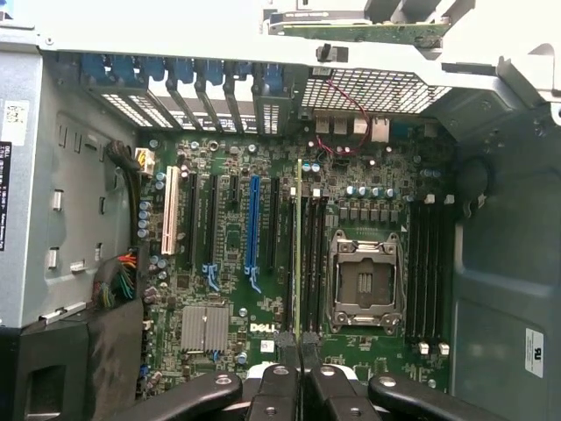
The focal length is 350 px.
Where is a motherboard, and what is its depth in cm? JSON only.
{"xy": [363, 231], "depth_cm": 35.1}
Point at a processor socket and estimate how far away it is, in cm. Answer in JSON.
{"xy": [365, 280], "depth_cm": 34.7}
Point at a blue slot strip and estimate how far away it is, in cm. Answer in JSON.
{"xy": [250, 269], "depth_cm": 33.6}
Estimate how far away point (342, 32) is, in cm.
30.4
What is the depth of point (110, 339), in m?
0.25
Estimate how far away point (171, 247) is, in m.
0.33
